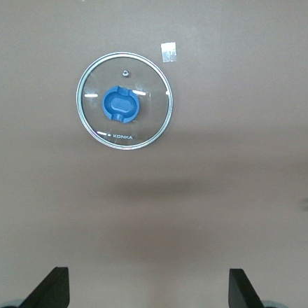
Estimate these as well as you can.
To face the lid at pixel (x=124, y=100) head-on, the arm should shift in its camera frame up.
The fingertips would draw level with the lid at pixel (x=124, y=100) after a forward move of 30.1 centimetres.
